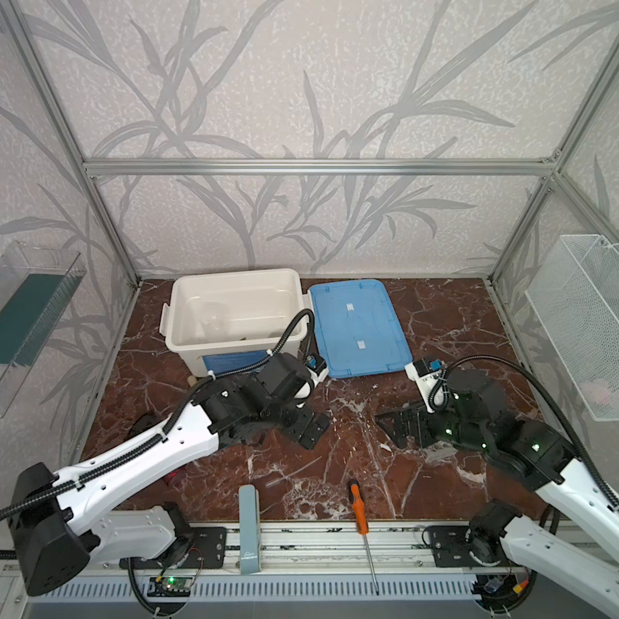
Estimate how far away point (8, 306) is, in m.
0.728
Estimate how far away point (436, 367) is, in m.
0.646
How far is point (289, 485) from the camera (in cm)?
83.1
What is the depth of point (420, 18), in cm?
75.3
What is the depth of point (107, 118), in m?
0.887
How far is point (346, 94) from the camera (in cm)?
86.1
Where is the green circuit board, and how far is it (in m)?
(158, 586), 0.721 m
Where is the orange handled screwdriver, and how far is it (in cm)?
(356, 493), 79.3 cm
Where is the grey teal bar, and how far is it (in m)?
(249, 496), 0.761 m
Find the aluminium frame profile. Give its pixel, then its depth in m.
(96, 167), 0.957 m
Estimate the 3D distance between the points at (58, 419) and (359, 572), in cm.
74.9
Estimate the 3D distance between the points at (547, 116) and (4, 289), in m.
1.240
